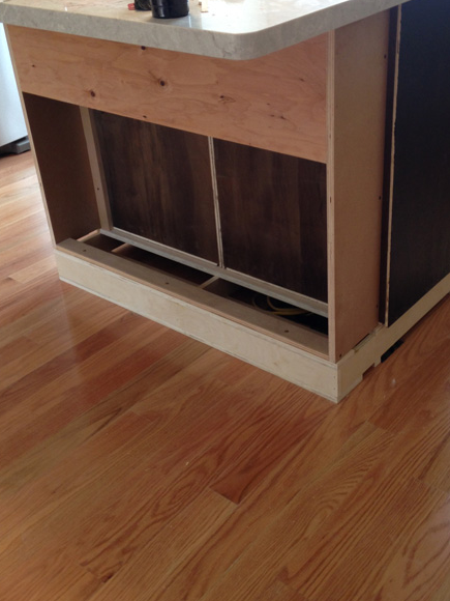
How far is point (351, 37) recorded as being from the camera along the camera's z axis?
1.23m

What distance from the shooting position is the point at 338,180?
1339mm

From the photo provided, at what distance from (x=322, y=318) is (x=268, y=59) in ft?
2.36

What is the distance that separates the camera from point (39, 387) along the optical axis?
1.72 meters

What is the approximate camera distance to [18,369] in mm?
1792

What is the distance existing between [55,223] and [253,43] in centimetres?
121

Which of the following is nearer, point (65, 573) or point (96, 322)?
point (65, 573)

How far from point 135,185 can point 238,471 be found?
92cm

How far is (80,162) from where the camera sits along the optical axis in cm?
206

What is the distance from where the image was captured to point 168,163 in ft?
6.11

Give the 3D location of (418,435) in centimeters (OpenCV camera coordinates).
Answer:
(40, 28, 148)

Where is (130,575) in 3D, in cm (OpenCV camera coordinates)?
(-16, 47, 125)

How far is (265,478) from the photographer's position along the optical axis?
4.65 feet

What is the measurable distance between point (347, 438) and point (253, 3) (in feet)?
2.87

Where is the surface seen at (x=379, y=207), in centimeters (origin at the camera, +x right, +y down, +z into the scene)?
(33, -20, 149)

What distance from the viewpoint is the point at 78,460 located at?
4.92ft

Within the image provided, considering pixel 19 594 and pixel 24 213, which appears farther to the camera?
pixel 24 213

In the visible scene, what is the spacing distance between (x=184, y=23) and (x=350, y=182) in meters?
0.48

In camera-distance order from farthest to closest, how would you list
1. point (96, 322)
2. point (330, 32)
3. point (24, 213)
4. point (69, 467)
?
point (24, 213) → point (96, 322) → point (69, 467) → point (330, 32)

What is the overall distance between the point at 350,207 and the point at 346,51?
31 cm

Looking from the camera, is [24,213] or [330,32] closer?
[330,32]

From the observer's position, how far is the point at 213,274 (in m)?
1.91

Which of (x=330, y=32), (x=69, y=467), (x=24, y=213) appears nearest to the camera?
(x=330, y=32)
